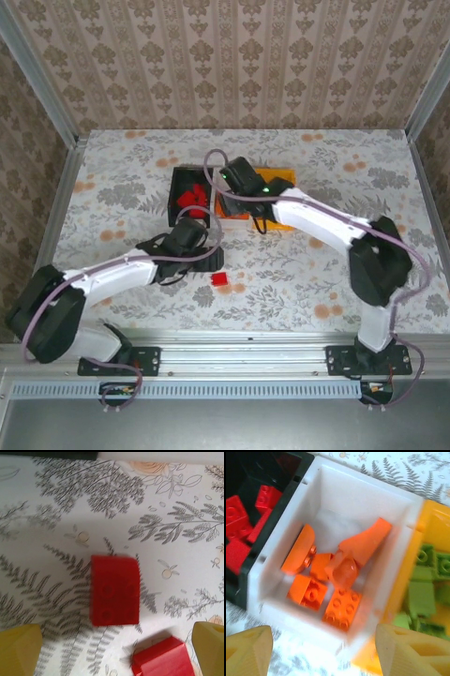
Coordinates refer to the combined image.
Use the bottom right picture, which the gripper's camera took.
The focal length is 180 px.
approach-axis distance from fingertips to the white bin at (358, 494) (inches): 6
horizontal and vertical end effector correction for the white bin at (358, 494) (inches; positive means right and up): +2, +2
